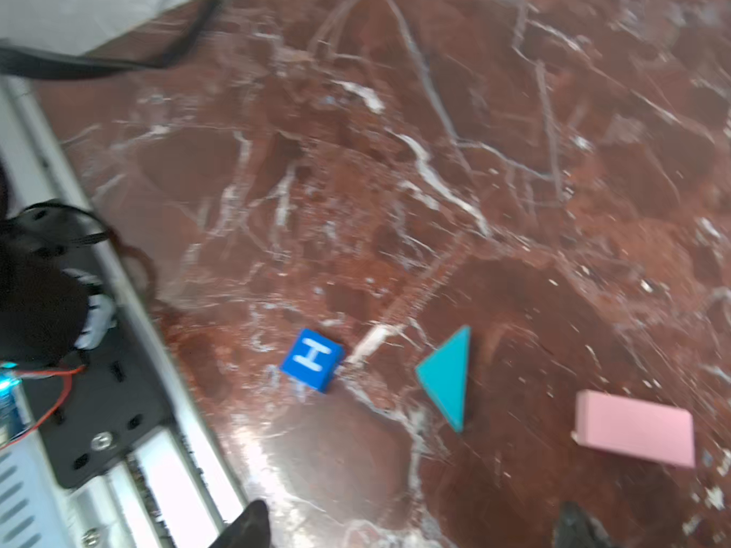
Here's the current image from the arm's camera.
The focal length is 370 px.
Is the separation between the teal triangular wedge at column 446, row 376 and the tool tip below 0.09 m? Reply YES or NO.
NO

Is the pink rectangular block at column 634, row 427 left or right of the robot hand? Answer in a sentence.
To grasp the pink rectangular block at column 634, row 427, the jaws have to slide right.

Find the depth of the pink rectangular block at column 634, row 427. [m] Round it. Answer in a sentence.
The depth of the pink rectangular block at column 634, row 427 is 0.22 m.

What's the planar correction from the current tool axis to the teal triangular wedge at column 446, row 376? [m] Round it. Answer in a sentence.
The in-plane displacement from the gripper axis to the teal triangular wedge at column 446, row 376 amounts to 0.02 m to the right and 0.04 m down.

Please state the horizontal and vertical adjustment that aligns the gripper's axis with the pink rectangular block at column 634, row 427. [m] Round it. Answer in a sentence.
The sideways and vertical offset from the gripper's axis to the pink rectangular block at column 634, row 427 is 0.14 m to the right and 0.07 m down.

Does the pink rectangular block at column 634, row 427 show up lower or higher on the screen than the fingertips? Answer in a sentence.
In the image, the pink rectangular block at column 634, row 427 appears higher than the fingertips.

